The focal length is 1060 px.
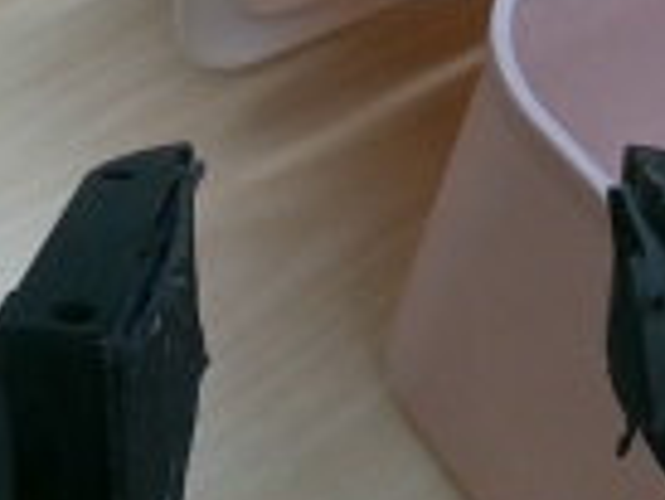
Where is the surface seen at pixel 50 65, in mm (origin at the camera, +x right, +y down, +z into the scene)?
(-81, -53, 297)

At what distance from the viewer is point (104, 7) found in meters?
0.309

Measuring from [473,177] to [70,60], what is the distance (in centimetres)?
16.1

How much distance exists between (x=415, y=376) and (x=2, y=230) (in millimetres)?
113

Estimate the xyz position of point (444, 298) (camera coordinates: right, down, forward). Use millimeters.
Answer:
(22, 9, 211)

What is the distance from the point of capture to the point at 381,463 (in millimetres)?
254

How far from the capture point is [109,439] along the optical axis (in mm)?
77

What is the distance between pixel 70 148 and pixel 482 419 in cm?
13.6

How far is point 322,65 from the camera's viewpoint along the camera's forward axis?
30.9 centimetres

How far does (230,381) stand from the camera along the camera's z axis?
25.8 centimetres

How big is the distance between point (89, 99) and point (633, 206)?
0.709ft

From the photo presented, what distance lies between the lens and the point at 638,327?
9.2 centimetres

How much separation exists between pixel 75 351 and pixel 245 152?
0.717 feet

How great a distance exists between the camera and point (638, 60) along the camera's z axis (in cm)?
22.9

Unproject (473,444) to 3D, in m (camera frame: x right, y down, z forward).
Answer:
(0.030, 0.042, 0.232)

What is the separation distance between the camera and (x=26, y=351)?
7.6 cm

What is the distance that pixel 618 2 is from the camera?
0.194 metres
